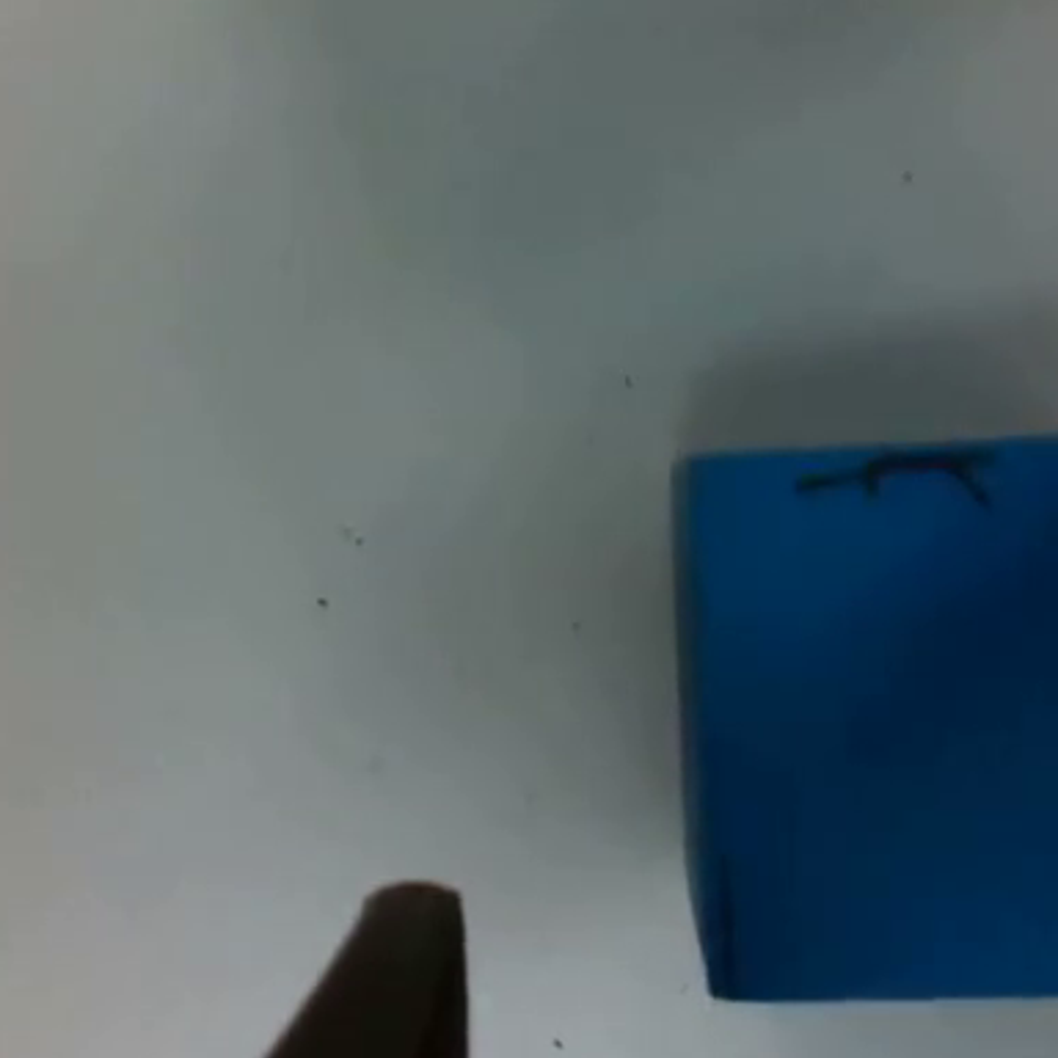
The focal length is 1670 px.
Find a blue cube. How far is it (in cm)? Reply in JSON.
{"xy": [982, 665], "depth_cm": 14.0}
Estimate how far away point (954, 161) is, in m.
0.189
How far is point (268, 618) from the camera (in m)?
0.193
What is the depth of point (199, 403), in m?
0.193
